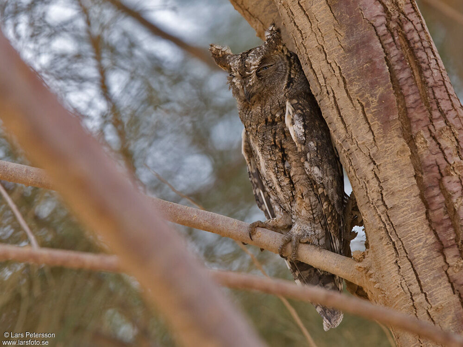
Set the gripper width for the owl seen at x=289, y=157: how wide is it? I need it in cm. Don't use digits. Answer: six centimetres
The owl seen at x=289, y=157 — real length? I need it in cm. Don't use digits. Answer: nineteen centimetres
